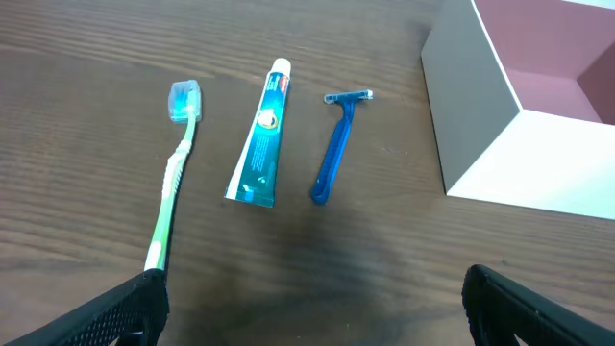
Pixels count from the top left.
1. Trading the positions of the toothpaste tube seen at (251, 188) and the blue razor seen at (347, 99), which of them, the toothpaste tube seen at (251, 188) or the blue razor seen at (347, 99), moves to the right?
The toothpaste tube
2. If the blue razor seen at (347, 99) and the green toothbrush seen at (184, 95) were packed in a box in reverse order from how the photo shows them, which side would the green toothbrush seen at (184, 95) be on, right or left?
Right
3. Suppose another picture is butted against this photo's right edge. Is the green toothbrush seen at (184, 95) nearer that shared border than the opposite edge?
No
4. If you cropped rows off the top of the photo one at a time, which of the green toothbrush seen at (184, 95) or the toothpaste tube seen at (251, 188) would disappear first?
The green toothbrush
